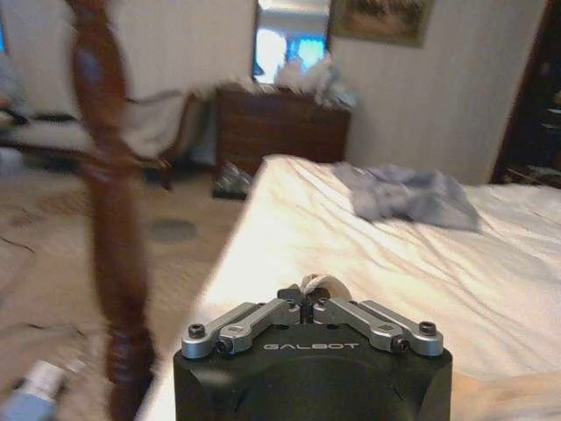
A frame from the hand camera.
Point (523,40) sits 3.090 m from the camera.
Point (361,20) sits 3.088 m from the camera.
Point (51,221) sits 2.219 m from the camera.
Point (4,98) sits 2.711 m from the camera.
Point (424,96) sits 3.301 m from the camera.
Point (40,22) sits 3.230 m from the camera.
